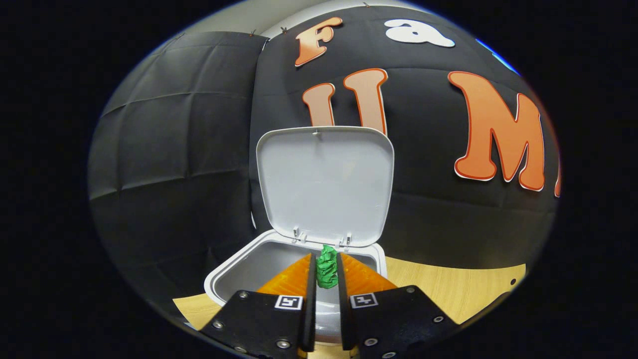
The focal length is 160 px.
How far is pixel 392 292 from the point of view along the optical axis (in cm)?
6.1

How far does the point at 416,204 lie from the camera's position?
0.39 m

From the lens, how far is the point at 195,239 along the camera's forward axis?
629mm

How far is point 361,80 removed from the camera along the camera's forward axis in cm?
34.6

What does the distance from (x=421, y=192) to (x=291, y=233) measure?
13.81 inches

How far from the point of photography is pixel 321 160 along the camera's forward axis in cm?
20.7

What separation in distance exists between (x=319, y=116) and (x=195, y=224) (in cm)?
84.7

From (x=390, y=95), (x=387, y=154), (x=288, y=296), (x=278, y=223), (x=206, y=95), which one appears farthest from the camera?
(x=206, y=95)

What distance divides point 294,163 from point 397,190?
32.9 cm

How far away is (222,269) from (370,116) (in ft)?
1.58

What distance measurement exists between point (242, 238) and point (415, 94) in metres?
0.91

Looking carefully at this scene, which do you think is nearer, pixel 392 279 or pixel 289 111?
pixel 392 279

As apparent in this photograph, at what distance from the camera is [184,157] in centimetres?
54.5

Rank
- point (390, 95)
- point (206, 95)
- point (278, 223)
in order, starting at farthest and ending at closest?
point (206, 95) > point (390, 95) > point (278, 223)

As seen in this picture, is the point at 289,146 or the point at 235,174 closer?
the point at 289,146

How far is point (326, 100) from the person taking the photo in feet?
1.45

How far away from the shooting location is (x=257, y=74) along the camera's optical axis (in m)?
0.54

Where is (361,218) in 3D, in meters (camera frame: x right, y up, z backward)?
(0.063, -0.058, -0.223)

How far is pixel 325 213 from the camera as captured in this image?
23.4 centimetres

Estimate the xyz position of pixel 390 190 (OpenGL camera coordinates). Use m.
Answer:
(0.096, -0.010, -0.198)

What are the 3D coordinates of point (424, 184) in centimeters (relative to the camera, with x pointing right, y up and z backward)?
(28.1, -0.3, -35.8)

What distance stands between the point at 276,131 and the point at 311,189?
0.10 metres

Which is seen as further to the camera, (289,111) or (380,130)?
(289,111)
